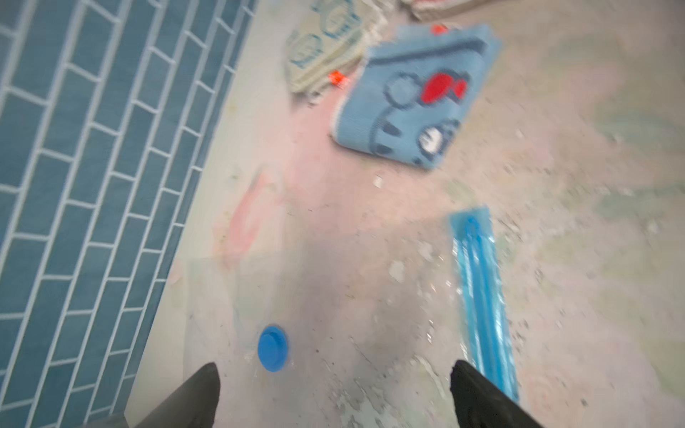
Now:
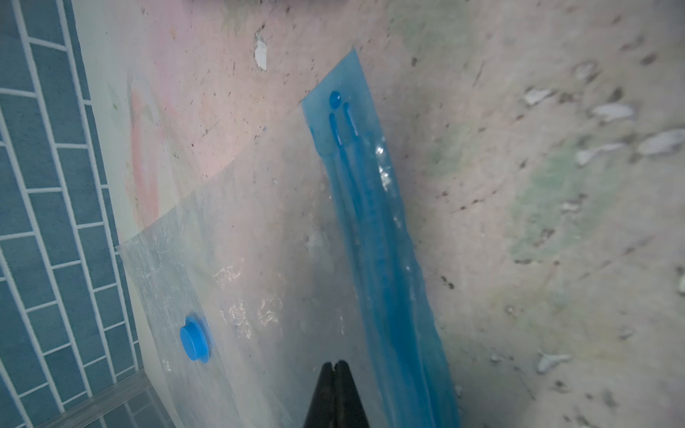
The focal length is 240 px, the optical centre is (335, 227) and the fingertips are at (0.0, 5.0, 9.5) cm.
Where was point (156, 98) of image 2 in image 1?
[285, 181]
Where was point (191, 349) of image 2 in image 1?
[266, 355]
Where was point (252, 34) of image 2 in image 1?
[374, 173]
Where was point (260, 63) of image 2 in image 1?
[377, 185]
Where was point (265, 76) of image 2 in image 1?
[379, 190]
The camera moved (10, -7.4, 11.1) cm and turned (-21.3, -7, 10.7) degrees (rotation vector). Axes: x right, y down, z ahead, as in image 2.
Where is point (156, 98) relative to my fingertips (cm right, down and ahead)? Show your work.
Match in image 1: (285, 181)
Lens distortion: small
Without the rotation = (285, 181) rotated by (21.3, 7, -10.7) degrees = (292, 88)
Disparity in x = 292 − 156 = 136 px
Pixels from centre = 292 − 335 = -43 px
Depth = (focal length × move right − pixels from centre × move ahead) ÷ disparity = (240 × 10 − (-43) × 11.1) ÷ 136 = (2400 − (-477.3)) ÷ 136 = 2877.3 ÷ 136 = 21.2 cm
Right of the camera ≈ -15.8 cm
Down from the camera ≈ -10.7 cm
From the fingertips = (right, down, depth) − fingertips = (-15.8, -10.7, 21.2) − (0.0, 5.0, 9.5) = (-15.8, -15.7, 11.7) cm
Would closing now pinch that exact spot? no
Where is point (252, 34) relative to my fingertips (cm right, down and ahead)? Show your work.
Match in image 1: (374, 173)
Lens distortion: small
Without the rotation = (374, 173) rotated by (21.3, 7, -10.7) degrees = (393, 51)
Disparity in x = 393 − 252 = 141 px
Pixels from centre = 393 − 335 = 58 px
Depth = (focal length × move right − pixels from centre × move ahead) ÷ disparity = (240 × 10 − 58 × 11.1) ÷ 141 = (2400 − 643.8) ÷ 141 = 1756.2 ÷ 141 = 12.5 cm
Right of the camera ≈ -4.3 cm
Down from the camera ≈ -9.4 cm
From the fingertips = (right, down, depth) − fingertips = (-4.3, -9.4, 12.5) − (0.0, 5.0, 9.5) = (-4.3, -14.4, 3.0) cm
Would closing now pinch that exact spot? no
